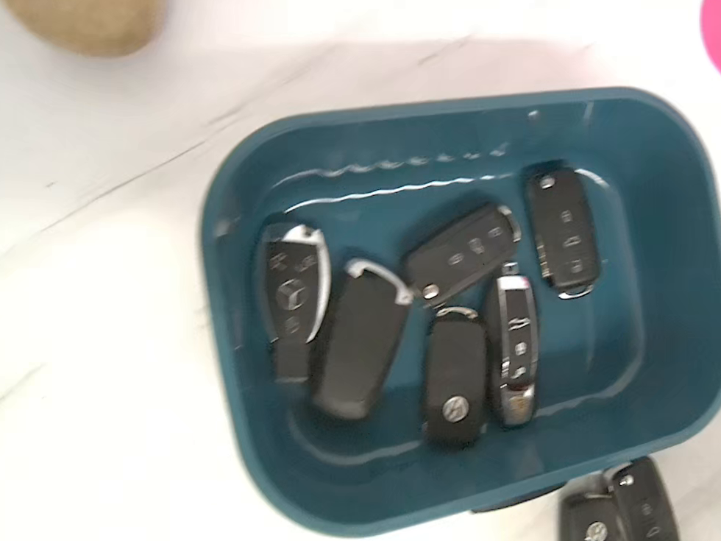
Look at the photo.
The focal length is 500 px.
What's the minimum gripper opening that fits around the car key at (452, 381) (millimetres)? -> About 34 millimetres.
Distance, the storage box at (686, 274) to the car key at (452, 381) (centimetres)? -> About 13.7 centimetres.
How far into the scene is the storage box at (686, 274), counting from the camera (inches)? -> About 10.5 inches.
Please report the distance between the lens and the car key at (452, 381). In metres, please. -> About 0.261 metres.
